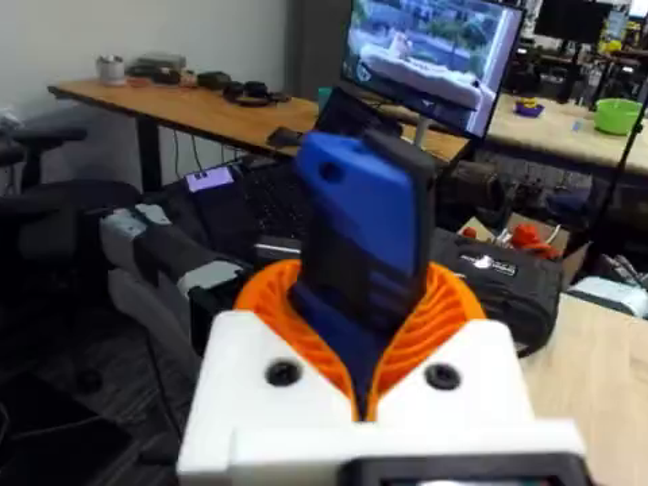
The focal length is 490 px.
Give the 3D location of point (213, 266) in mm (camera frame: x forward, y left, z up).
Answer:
(454, 100, -21)

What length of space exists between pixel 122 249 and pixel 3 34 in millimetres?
1765

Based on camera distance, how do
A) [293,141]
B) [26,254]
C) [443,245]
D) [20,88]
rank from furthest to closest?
[20,88], [293,141], [26,254], [443,245]

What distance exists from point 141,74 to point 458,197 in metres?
1.688

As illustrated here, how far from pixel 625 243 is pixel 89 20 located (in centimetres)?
244.5

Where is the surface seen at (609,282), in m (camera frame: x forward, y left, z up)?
(0.912, -0.540, -0.076)

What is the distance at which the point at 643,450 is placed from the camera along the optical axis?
56.7cm

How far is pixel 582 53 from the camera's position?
4.775m

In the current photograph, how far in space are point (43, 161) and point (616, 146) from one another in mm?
2419

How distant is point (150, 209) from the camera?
53.9cm

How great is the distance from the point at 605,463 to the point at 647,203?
2362 millimetres

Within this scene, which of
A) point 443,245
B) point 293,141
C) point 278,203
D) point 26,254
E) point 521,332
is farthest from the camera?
point 293,141

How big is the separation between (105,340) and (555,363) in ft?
5.103

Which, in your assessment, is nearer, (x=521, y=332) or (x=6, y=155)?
(x=521, y=332)

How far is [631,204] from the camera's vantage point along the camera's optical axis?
2.414 meters

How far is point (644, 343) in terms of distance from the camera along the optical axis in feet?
2.432

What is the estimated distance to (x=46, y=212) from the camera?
1.271m

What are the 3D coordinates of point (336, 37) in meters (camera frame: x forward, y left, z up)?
(3.098, -0.082, 1.302)

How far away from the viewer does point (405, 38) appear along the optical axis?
4.952 ft

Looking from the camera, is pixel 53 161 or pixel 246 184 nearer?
pixel 246 184

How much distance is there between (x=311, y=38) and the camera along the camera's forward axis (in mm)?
3196

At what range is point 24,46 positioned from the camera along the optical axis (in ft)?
6.140

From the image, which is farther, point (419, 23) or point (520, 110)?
point (520, 110)
